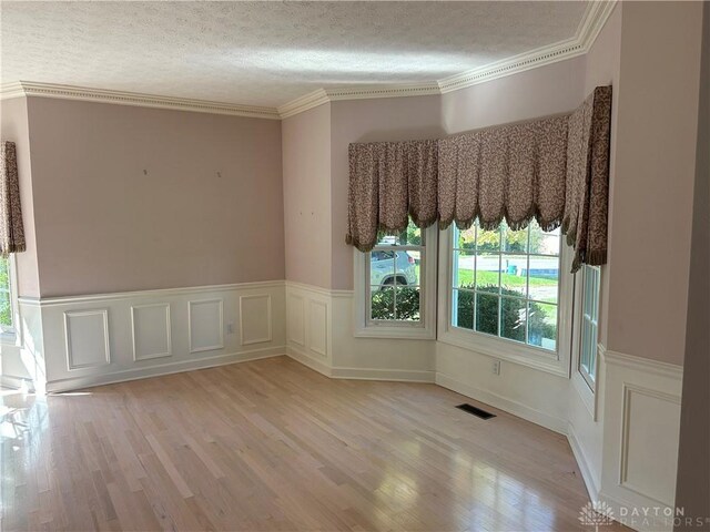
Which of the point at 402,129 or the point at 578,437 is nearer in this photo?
the point at 578,437

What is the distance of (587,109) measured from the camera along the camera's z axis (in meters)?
2.72

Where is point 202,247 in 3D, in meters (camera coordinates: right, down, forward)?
(-1.61, -0.19, 5.03)

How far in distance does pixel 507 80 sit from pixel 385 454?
2.88 metres

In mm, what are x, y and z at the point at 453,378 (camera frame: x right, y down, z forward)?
(889, 1020, 4320)

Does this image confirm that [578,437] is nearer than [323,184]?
Yes

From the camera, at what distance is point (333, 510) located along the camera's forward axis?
254cm

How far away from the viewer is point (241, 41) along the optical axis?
317cm

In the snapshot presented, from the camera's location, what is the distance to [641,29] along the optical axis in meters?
2.26

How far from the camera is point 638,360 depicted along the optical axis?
2.35 m

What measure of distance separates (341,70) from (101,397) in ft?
11.5

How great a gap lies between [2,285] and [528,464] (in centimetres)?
480

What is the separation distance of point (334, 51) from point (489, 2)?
1159 millimetres

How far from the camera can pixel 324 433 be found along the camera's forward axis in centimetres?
348

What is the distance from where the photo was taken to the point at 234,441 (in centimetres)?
338

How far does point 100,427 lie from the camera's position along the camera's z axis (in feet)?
11.9

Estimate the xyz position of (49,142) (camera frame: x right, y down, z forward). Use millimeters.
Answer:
(-2723, -1102, 4250)

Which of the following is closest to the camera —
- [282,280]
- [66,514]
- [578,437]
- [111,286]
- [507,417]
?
[66,514]

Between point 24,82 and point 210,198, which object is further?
point 210,198

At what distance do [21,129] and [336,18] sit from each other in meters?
3.17

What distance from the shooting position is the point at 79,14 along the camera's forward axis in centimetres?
274

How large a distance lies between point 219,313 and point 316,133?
2.17m

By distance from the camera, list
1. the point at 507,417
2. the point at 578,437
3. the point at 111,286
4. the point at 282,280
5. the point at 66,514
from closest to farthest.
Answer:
the point at 66,514 → the point at 578,437 → the point at 507,417 → the point at 111,286 → the point at 282,280
